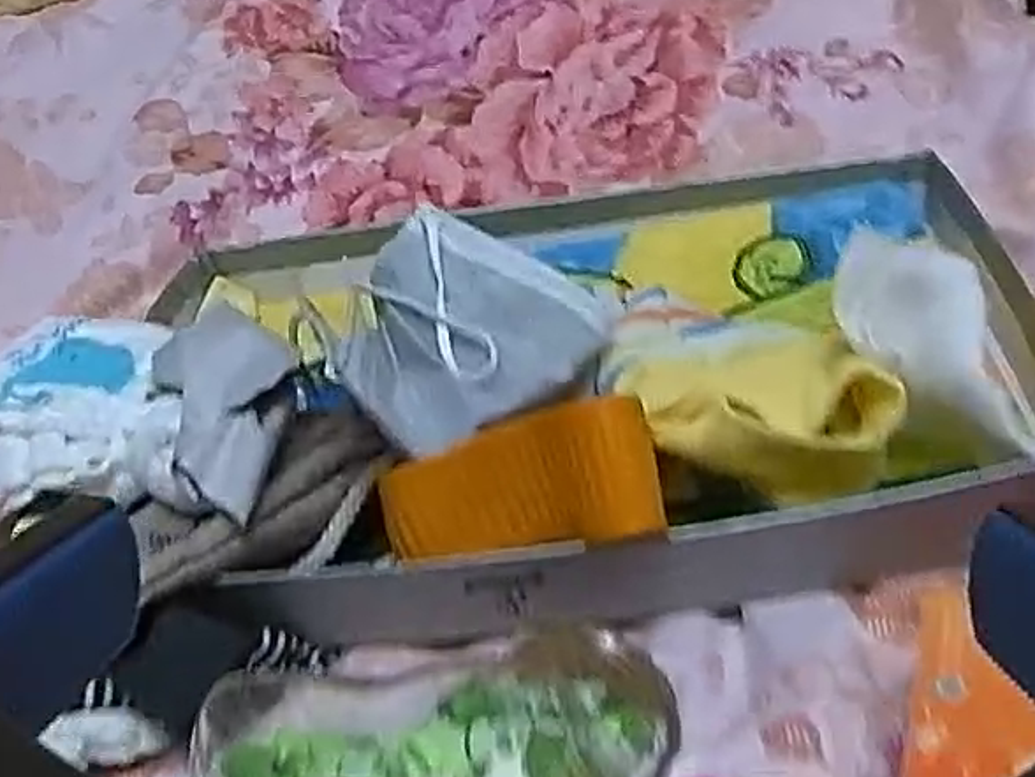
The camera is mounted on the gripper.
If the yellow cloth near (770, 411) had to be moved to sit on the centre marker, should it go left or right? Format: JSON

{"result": "left"}

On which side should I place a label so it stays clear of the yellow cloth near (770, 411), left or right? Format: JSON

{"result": "left"}

